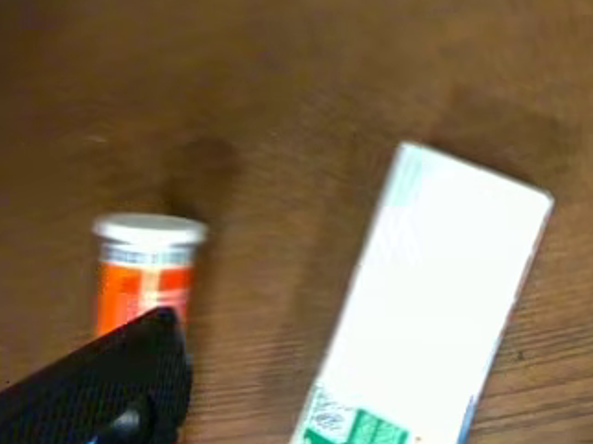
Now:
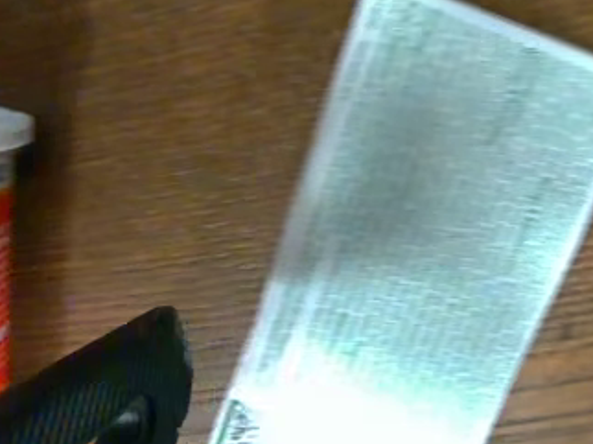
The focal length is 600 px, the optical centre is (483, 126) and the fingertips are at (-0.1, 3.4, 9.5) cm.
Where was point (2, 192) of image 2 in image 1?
[185, 269]
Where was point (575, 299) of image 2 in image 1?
[524, 333]
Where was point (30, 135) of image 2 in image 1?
[204, 235]
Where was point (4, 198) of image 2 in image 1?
[186, 272]
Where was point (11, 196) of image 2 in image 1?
[190, 272]
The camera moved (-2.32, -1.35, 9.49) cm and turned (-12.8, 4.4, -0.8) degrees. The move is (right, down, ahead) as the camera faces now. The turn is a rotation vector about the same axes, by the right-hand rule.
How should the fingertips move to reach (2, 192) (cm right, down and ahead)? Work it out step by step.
Match in image 1: (185, 269)
Lens distortion: small
Without the rotation = (185, 269) rotated by (12.8, -4.4, 0.8) degrees = (133, 131)
Shift in x = 133 - 2 = 131 px
Pixels from centre = 133 - 483 = -350 px
Depth = (focal length × move right - pixels from centre × move ahead) / shift = (600 × (-2.32) - (-350) × 9.49) / 131 = (-1392 - (-3321.5)) / 131 = 1929.5 / 131 = 14.7 cm
Right of the camera = (x - centre x) × depth / focal length = (2 - 483) × 14.7 / 600 = -11.8 cm
Down from the camera = (y - centre y) × depth / focal length = (192 - 126) × 14.7 / 600 = 1.6 cm
From the fingertips = (right, down, depth) - fingertips = (-11.8, 1.6, 14.7) - (-0.1, 3.4, 9.5) = (-11.7, -1.8, 5.2) cm
Between the fingers? no
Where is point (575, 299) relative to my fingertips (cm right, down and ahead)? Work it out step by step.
Match in image 1: (524, 333)
Lens distortion: small
Without the rotation = (524, 333) rotated by (12.8, -4.4, 0.8) degrees = (475, 191)
Shift in y = 191 - 299 = -108 px
Pixels from centre = 191 - 126 = 65 px
Depth = (focal length × move down - pixels from centre × move ahead) / shift = (600 × (-1.35) - 65 × 9.49) / (-108) = (-810 - 616.85) / (-108) = -1426.85 / (-108) = 13.2 cm
Right of the camera = (x - centre x) × depth / focal length = (575 - 483) × 13.2 / 600 = 2.0 cm
Down from the camera = (y - centre y) × depth / focal length = (299 - 126) × 13.2 / 600 = 3.8 cm
From the fingertips = (right, down, depth) - fingertips = (2.0, 3.8, 13.2) - (-0.1, 3.4, 9.5) = (2.1, 0.4, 3.7) cm
Between the fingers? no
